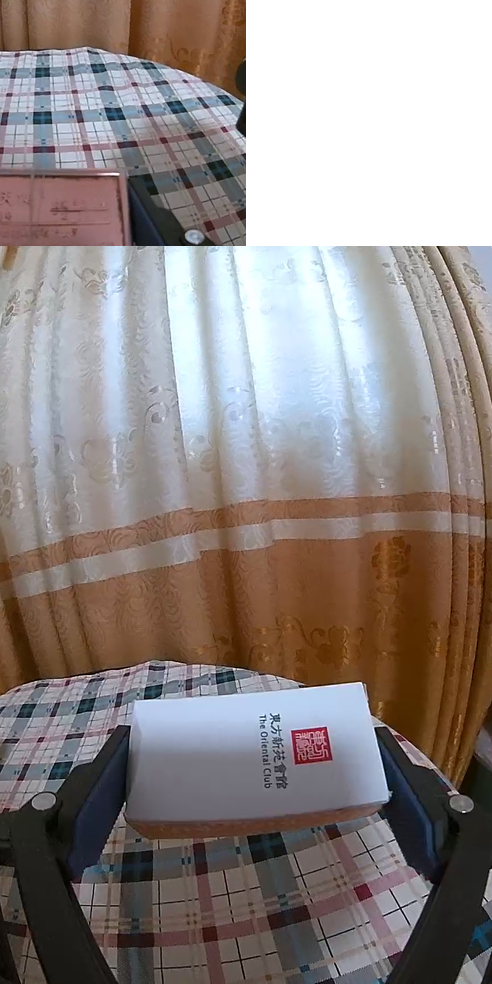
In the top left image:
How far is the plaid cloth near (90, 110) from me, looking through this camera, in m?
approx. 0.310 metres
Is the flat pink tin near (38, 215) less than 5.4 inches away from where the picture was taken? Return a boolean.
true
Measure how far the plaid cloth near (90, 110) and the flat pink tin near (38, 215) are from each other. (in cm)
approx. 22.3 centimetres
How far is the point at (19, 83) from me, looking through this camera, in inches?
approx. 13.3 inches
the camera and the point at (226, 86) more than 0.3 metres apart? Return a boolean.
true
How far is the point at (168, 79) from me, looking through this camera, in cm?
approx. 38.5 centimetres
